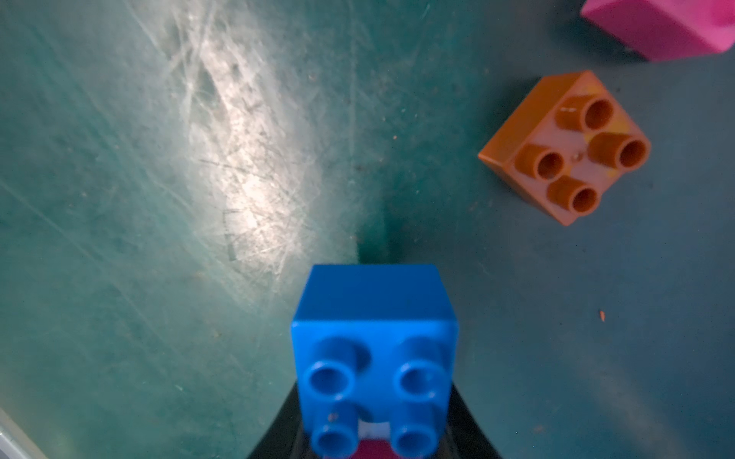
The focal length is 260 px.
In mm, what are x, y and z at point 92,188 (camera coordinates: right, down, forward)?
(-100, -12, 94)

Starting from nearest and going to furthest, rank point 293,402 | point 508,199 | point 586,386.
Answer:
point 293,402, point 508,199, point 586,386

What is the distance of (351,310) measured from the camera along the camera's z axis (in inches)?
2.54

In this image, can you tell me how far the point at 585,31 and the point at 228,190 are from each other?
0.129 metres

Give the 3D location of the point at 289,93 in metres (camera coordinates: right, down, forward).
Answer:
(-0.025, -0.040, 0.084)

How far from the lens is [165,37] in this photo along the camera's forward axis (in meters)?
0.078

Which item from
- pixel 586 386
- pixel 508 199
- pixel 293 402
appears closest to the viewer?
pixel 293 402

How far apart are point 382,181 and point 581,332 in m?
0.120

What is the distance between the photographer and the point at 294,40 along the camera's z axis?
0.260 feet

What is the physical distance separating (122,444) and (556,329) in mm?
238

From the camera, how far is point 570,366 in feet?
0.430

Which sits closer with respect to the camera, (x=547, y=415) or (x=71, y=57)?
(x=71, y=57)

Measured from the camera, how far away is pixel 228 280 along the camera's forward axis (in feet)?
0.356

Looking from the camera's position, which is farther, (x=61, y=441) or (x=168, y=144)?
(x=61, y=441)

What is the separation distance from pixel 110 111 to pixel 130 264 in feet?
0.181

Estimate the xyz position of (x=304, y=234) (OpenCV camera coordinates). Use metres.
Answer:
(-0.024, 0.004, 0.102)

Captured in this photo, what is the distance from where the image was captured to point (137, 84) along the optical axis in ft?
0.271

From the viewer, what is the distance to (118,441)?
143 mm

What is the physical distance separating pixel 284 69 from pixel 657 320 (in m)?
0.192

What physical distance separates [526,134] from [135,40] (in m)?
0.121

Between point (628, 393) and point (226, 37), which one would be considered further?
point (628, 393)

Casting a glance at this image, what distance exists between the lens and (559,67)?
8.4 cm

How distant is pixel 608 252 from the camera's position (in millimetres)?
109
